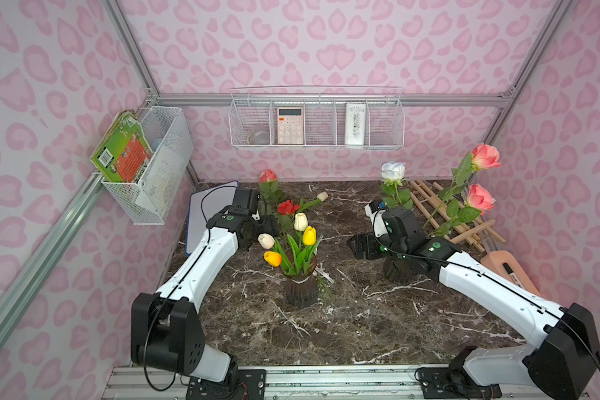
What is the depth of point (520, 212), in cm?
97.7
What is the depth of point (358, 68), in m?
0.917
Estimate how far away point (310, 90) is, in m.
0.970
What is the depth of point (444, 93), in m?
0.977
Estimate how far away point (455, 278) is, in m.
0.526
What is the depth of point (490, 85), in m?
0.956
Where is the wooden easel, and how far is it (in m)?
(450, 215), 0.750 m
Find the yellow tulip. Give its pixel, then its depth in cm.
(310, 233), 67.7 cm
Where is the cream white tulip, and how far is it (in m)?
(300, 221), 0.716 m
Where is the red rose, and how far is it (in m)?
(288, 207), 1.093 m
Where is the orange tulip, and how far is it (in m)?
(274, 259), 0.648 m
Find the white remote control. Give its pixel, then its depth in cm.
(355, 113), 93.4 cm
